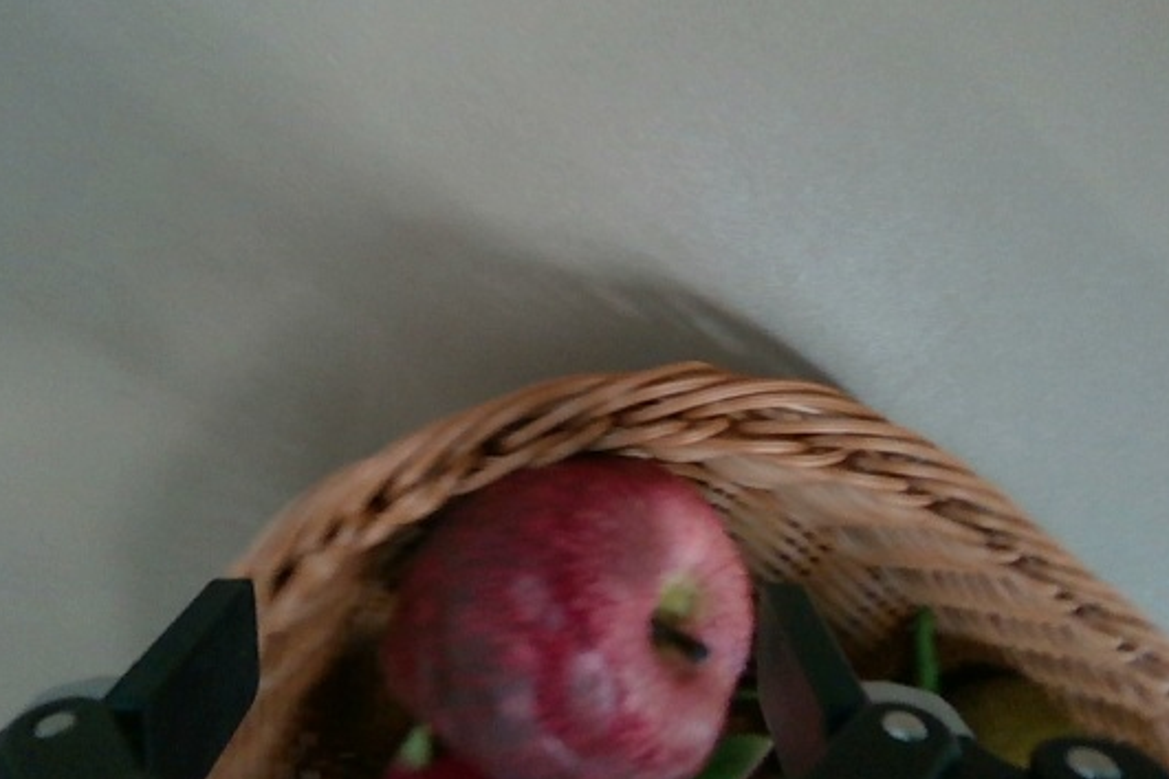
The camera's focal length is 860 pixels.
* **the apple @ (566, 634) width across:** 7.2 centimeters
